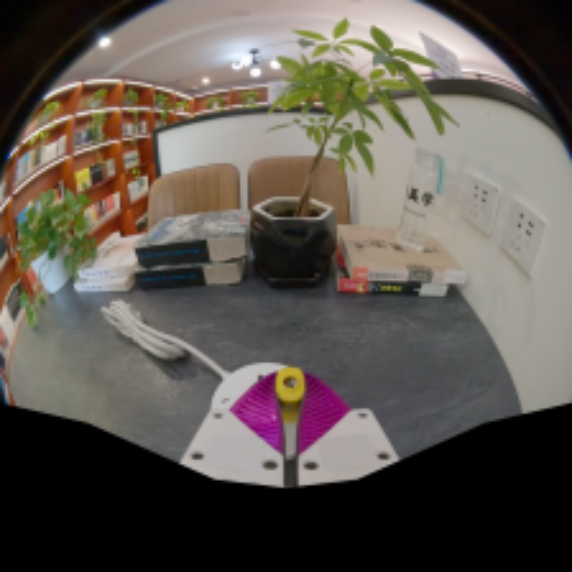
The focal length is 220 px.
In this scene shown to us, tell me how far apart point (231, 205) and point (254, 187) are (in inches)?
4.53

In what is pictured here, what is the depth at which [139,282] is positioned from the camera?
0.354m

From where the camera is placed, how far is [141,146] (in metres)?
2.159

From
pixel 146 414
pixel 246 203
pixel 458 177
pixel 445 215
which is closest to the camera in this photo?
pixel 146 414

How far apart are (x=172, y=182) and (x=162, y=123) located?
3.148 m

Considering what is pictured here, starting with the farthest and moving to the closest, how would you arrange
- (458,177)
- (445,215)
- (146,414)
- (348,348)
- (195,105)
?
(195,105) > (445,215) > (458,177) > (348,348) > (146,414)

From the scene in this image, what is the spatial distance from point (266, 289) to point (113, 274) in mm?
321

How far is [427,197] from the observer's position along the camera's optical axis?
0.300 meters

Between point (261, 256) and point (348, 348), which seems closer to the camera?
point (348, 348)

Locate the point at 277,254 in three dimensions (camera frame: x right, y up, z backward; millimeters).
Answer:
(-13, 45, -318)

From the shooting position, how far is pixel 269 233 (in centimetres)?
30.7

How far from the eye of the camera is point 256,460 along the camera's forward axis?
63 millimetres

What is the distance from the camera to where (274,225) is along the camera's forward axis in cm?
29.6

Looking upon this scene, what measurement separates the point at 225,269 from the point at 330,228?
177 mm

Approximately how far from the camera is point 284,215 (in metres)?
0.387

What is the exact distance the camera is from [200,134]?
1074mm

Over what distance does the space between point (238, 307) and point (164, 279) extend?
155mm

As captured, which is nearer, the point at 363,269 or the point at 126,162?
the point at 363,269

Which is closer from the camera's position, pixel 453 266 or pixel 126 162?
pixel 453 266

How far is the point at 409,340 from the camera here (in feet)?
0.868

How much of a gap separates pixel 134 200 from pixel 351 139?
303.2 centimetres

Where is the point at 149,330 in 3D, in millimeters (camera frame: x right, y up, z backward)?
(-174, -58, -241)

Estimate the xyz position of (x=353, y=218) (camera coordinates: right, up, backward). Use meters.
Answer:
(0.312, 0.311, -0.976)
